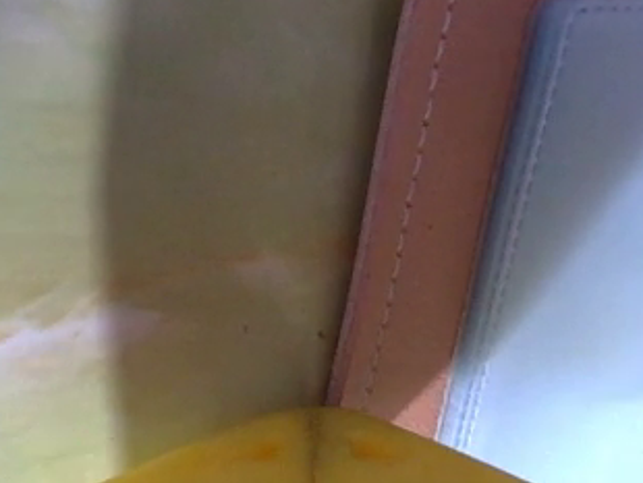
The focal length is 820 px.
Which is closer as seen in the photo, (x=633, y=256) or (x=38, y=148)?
(x=38, y=148)

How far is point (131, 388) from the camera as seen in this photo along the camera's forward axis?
0.267 feet

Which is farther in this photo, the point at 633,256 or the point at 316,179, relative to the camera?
the point at 633,256

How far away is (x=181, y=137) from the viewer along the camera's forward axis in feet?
0.236

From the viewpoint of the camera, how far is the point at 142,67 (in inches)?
2.64

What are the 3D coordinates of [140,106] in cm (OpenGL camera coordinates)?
(-1.6, 1.2, -6.9)

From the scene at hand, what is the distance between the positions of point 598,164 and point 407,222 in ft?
0.083

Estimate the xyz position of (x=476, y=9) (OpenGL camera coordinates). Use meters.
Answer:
(0.015, 0.023, -0.078)

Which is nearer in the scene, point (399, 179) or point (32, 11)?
point (32, 11)

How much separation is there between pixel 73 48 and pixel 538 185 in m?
0.052

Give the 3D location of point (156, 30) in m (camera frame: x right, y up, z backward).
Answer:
(-0.014, 0.018, -0.066)

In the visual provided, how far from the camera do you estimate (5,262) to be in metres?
0.068

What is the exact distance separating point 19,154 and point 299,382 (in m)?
0.043

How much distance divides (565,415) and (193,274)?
0.193 feet

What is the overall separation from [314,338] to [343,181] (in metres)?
0.019

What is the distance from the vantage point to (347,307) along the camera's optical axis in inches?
3.54

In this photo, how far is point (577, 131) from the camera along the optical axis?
0.090 meters

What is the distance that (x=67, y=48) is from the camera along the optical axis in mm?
63

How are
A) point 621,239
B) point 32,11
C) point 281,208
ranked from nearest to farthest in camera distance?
point 32,11
point 281,208
point 621,239

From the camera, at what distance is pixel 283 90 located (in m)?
0.075

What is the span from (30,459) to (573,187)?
0.209 ft

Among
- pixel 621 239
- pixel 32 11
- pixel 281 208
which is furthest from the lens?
pixel 621 239

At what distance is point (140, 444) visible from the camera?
3.35 inches
